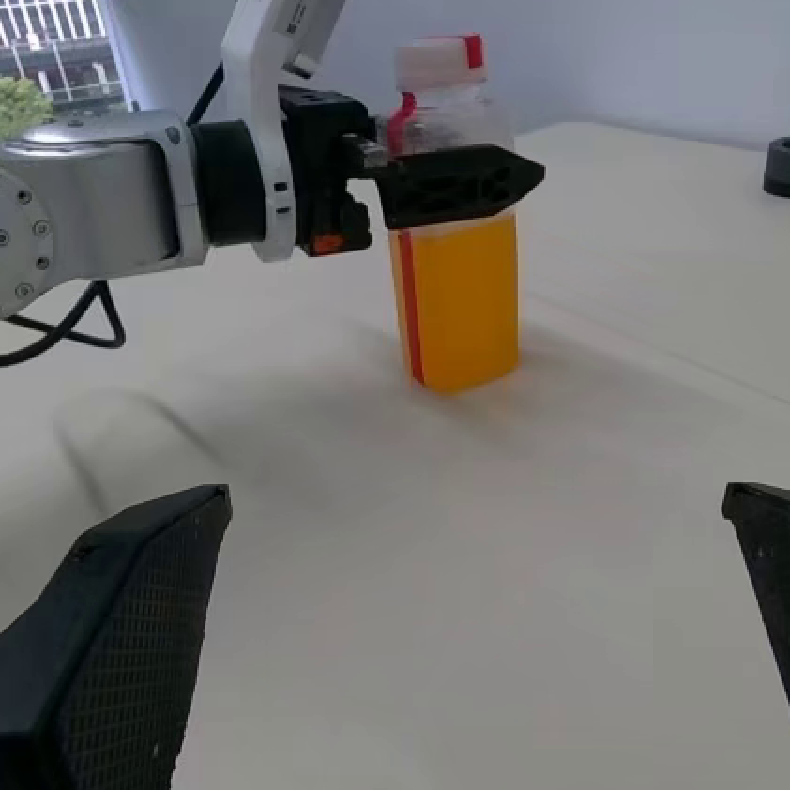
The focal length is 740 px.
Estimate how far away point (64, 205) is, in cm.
27.2
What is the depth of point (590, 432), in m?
0.335
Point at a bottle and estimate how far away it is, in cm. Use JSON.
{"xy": [453, 269], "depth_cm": 35.3}
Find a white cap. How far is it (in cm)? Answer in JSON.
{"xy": [436, 62], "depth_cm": 31.9}
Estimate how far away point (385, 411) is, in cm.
36.9
